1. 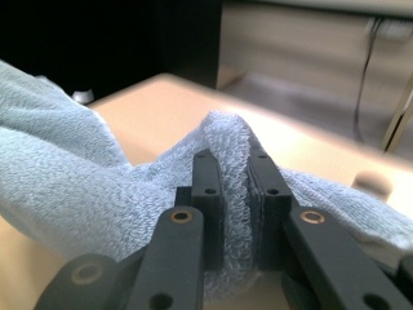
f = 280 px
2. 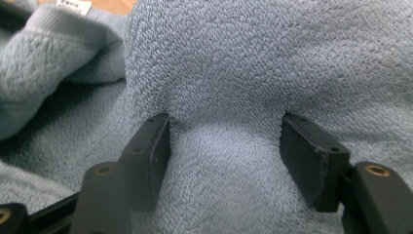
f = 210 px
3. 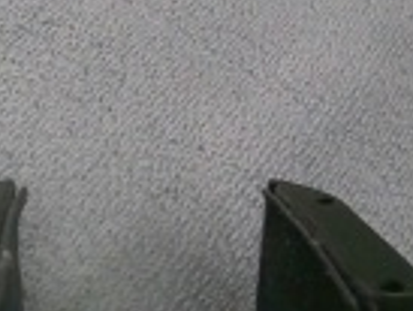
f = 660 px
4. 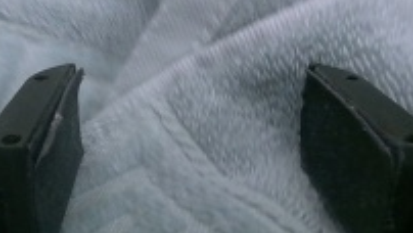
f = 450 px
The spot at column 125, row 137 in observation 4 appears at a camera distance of 4.1 in.
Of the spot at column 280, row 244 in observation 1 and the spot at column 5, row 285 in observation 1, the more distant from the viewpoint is the spot at column 5, row 285 in observation 1.
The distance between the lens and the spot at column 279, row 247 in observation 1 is 3.2 in.
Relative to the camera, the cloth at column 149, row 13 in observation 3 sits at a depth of 6.5 in.
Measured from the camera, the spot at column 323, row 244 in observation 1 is 2.4 in away.
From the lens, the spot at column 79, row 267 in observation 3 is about 4.4 in away.
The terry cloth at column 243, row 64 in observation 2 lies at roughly 3.7 in from the camera.
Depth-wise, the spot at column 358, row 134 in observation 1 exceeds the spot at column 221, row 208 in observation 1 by 55.3 in.
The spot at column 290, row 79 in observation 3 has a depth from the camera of 6.8 in.
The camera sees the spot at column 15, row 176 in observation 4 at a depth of 2.7 in.
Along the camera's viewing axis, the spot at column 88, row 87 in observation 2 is 6.3 in out.
